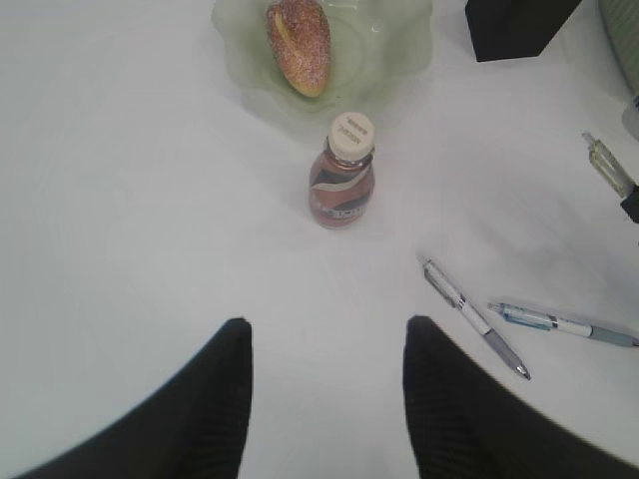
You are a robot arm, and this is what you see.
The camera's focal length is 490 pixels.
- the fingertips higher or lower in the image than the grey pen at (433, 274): lower
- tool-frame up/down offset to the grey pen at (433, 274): 0.143 m down
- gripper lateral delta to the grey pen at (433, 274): 0.105 m to the right
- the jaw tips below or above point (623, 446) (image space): above
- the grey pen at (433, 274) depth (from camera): 0.472 m
